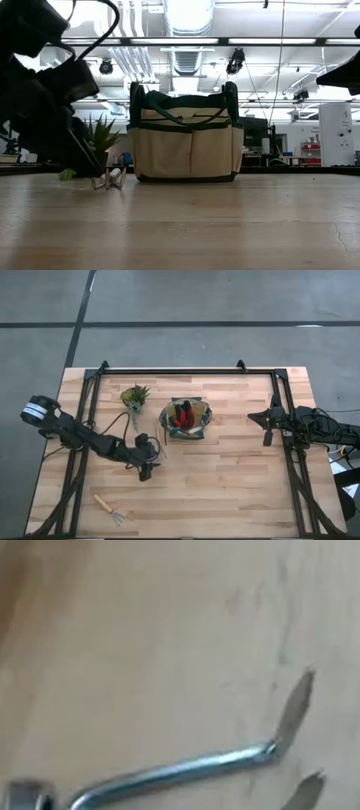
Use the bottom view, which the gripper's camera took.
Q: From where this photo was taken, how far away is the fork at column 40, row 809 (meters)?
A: 0.118
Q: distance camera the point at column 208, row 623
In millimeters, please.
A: 151
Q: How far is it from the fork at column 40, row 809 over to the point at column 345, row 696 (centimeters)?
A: 7.0
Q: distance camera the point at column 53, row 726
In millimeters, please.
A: 138
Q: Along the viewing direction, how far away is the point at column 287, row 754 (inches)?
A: 5.1
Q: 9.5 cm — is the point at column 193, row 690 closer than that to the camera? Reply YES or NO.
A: NO
